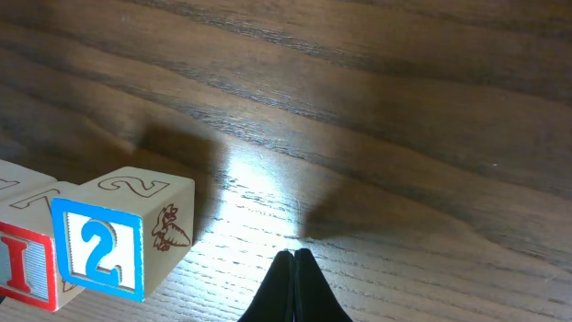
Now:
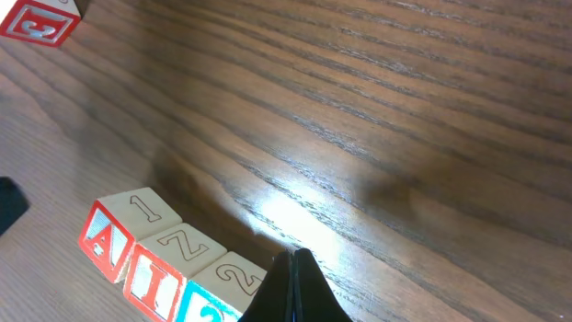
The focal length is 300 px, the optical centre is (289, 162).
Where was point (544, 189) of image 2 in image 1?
[461, 19]
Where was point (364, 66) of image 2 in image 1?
out of view
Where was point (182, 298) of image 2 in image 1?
[57, 265]
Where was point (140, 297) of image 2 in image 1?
[5, 283]
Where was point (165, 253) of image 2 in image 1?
[24, 218]
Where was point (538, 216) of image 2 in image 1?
[459, 54]
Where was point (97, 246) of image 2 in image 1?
out of view
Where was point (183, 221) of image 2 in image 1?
[57, 180]
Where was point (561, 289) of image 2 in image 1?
[492, 134]
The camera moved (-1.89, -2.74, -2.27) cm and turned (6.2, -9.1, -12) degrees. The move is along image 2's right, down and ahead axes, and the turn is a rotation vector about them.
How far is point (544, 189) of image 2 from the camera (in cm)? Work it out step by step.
Same point in image 1: (461, 19)
Lens distortion: small
Without the rotation = (461, 19) rotated by (-6.2, 9.1, 12) degrees = (548, 89)
Shift in y = 89 − 189 = -100 px
Pixels from centre = 89 − 162 = -73 px
Depth = (focal length × move down − pixels from centre × move ahead) ÷ shift = (300 × (-2.74) − (-73) × (-2.27)) ÷ (-100) = (-822 − 165.71) ÷ (-100) = -987.71 ÷ (-100) = 9.9 cm
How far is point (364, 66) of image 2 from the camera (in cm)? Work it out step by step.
Same point in image 1: out of view, so can't triangulate
Depth by eye ≈ 11.4 cm
